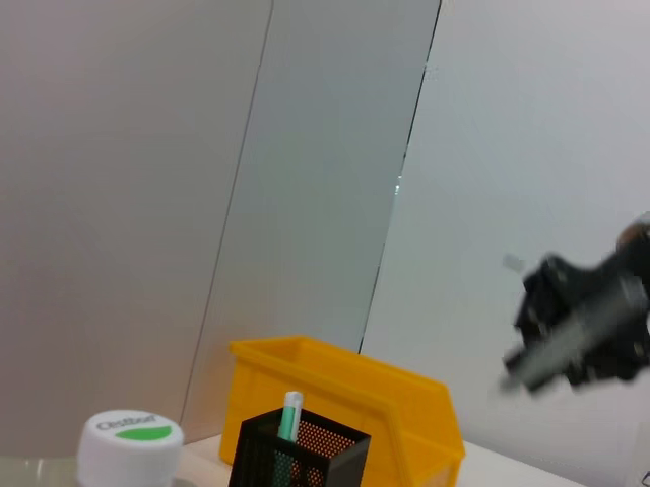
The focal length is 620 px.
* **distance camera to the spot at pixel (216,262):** 63.3 centimeters.
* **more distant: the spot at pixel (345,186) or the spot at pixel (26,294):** The spot at pixel (345,186).
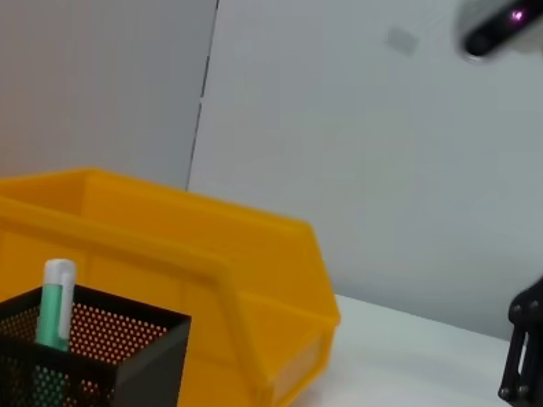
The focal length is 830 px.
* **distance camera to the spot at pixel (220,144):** 90.2 centimeters.
